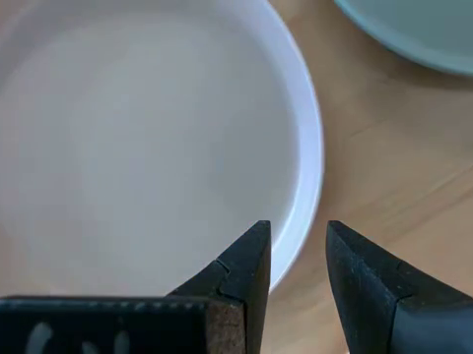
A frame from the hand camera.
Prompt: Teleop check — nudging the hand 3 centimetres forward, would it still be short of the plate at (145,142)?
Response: yes

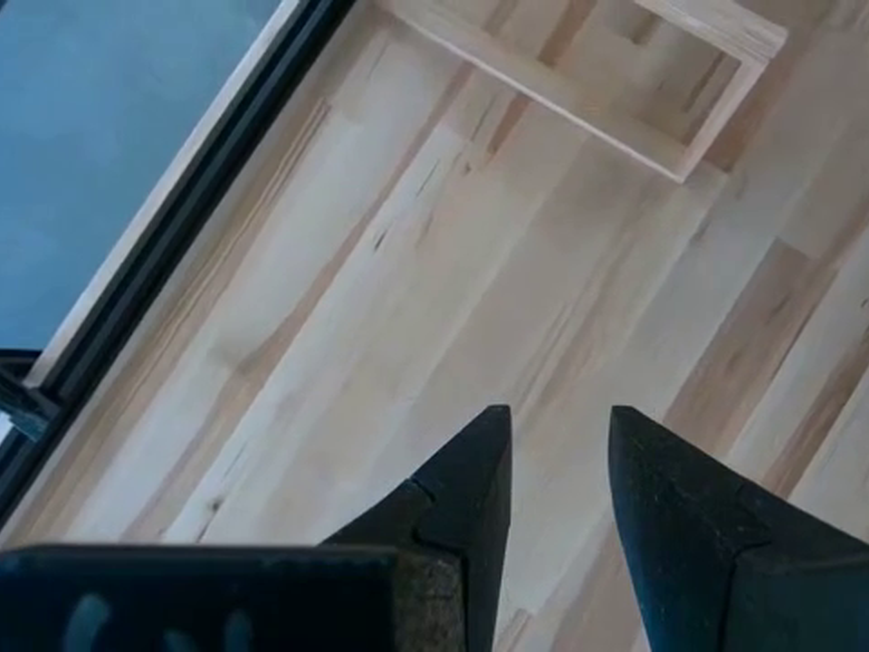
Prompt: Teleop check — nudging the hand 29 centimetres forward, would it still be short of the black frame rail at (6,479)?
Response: no

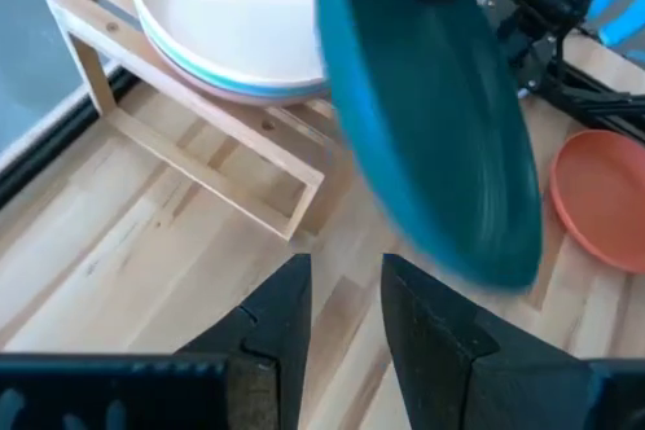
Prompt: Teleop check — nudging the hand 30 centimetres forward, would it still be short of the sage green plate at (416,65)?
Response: no

